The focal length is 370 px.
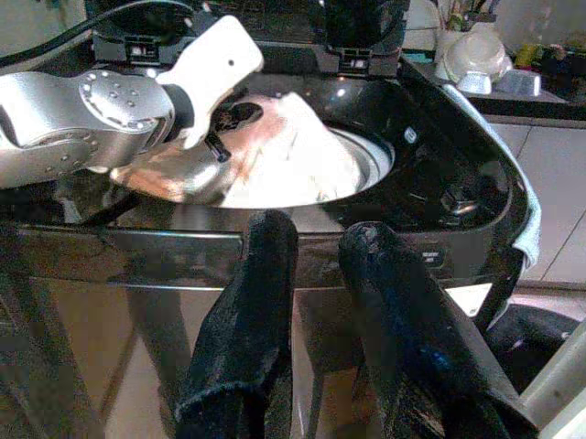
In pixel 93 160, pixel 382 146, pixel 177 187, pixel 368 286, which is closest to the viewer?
pixel 368 286

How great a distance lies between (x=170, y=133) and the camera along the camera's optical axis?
0.275 metres

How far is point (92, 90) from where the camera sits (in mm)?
236

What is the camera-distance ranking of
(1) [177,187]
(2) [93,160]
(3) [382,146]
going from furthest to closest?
(3) [382,146]
(1) [177,187]
(2) [93,160]

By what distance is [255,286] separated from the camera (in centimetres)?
6.9

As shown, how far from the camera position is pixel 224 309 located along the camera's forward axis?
0.065 meters

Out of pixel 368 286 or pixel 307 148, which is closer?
pixel 368 286

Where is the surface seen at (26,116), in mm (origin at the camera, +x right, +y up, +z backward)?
(-148, 55, -205)

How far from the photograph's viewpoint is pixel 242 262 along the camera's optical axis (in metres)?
0.082

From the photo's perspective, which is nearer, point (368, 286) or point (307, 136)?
point (368, 286)

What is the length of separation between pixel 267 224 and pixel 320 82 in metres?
0.596

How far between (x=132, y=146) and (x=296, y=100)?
0.988ft

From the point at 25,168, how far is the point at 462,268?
29.6 cm

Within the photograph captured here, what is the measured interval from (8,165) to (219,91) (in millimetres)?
144

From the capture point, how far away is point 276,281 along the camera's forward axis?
0.072m

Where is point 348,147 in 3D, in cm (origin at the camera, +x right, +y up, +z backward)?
(8.4, 10.2, -55.9)

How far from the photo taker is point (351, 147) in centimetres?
56.1

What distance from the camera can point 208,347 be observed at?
6.1 cm

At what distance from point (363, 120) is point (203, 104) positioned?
386 mm

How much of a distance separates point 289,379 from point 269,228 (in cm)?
3.9

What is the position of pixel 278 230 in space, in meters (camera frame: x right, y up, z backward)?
(-0.003, -0.004, -0.092)

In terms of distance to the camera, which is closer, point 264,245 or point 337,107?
point 264,245

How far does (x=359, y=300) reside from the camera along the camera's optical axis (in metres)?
0.081
